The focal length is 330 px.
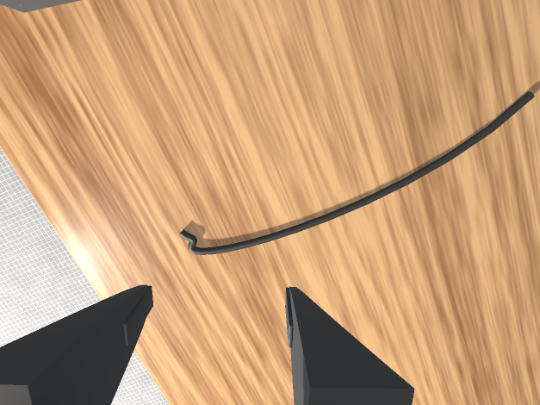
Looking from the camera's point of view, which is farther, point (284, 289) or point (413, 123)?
point (284, 289)

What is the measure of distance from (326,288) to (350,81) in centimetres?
15.4

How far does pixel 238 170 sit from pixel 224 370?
6.94 inches

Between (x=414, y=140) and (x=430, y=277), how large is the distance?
111mm

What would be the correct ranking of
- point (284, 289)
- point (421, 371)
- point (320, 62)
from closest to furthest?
point (320, 62) → point (284, 289) → point (421, 371)

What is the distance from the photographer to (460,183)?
238 mm

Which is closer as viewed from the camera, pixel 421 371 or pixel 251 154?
pixel 251 154

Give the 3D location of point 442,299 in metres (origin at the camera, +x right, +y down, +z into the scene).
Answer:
(0.139, 0.078, 0.268)

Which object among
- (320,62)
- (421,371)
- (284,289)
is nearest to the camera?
(320,62)

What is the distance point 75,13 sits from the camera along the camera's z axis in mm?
201

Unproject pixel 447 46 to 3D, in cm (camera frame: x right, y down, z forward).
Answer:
(11.2, -9.8, 21.0)

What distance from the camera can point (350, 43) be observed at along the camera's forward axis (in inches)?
8.22

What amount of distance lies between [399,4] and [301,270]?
0.621ft

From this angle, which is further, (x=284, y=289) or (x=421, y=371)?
(x=421, y=371)

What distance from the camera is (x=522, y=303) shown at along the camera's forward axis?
10.65 inches

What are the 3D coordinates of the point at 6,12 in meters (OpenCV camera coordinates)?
(-0.158, -0.114, 0.200)

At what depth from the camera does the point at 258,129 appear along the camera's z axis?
0.224 m

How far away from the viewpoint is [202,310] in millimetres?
267

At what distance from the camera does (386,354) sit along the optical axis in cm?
28.4

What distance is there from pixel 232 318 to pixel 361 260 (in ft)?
0.369

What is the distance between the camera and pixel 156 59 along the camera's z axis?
0.687 ft

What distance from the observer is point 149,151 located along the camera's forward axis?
22.7 cm

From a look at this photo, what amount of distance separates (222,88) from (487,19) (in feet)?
0.560
